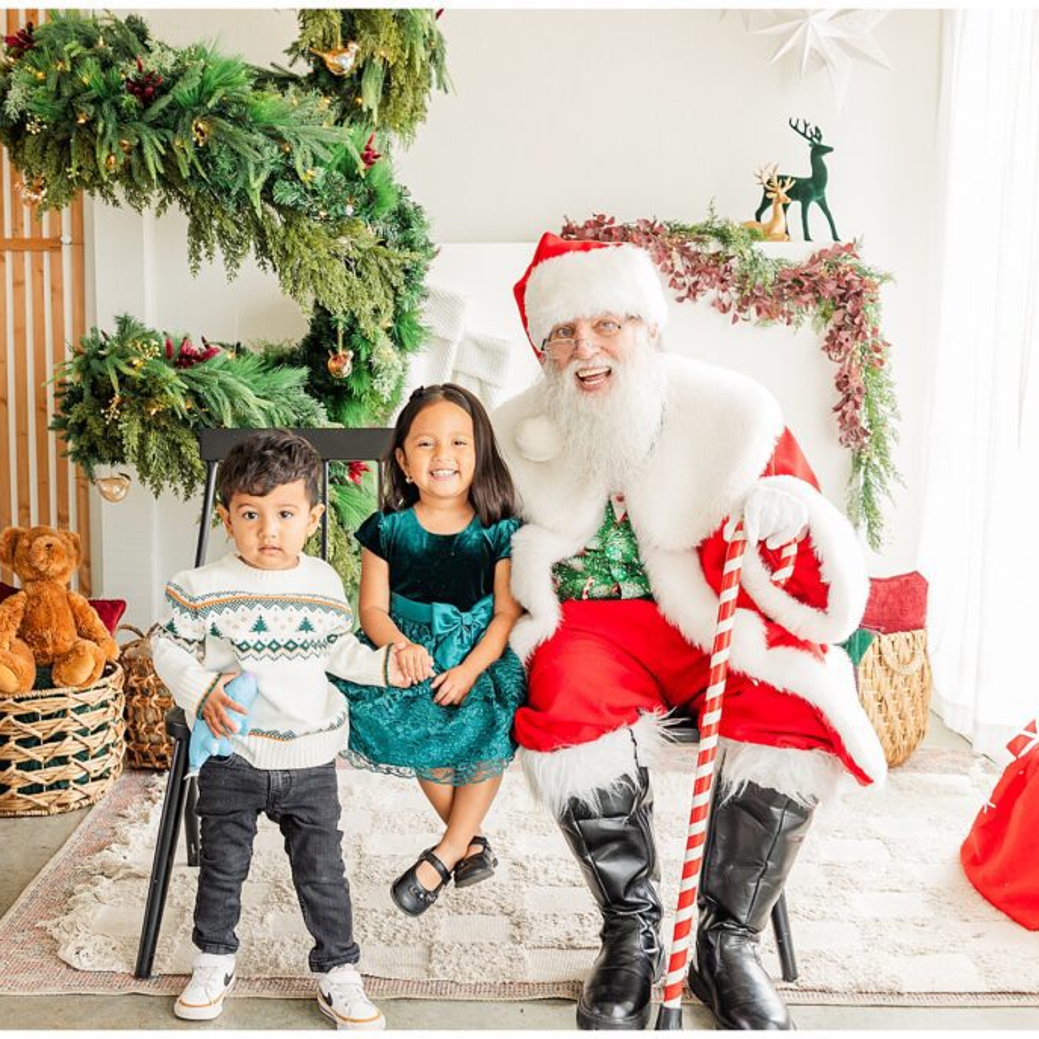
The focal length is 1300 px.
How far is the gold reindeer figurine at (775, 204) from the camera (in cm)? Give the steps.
Endpoints: (773, 166), (768, 241)
True size ≈ 23.6 cm
Apparent size = sqrt((773 - 768)^2 + (241 - 166)^2) = 75 px
Depth = focal length * true size / apparent size = 1300 * 23.6 / 75 = 409.1 cm
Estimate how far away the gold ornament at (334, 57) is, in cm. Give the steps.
Endpoints: (308, 50), (359, 50)
True size ≈ 12.6 cm
Apparent size = 359 - 308 = 51 px
Depth = focal length * true size / apparent size = 1300 * 12.6 / 51 = 321.2 cm
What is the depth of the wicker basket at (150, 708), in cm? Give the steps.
Endpoints: (143, 629), (154, 772)
True size ≈ 38.5 cm
Apparent size = sqrt((154 - 143)^2 + (772 - 629)^2) = 143 px
Depth = focal length * true size / apparent size = 1300 * 38.5 / 143 = 350.0 cm
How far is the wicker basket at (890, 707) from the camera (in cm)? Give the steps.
Endpoints: (885, 633), (901, 766)
True size ≈ 35.2 cm
Apparent size = sqrt((901 - 885)^2 + (766 - 633)^2) = 134 px
Depth = focal length * true size / apparent size = 1300 * 35.2 / 134 = 341.5 cm
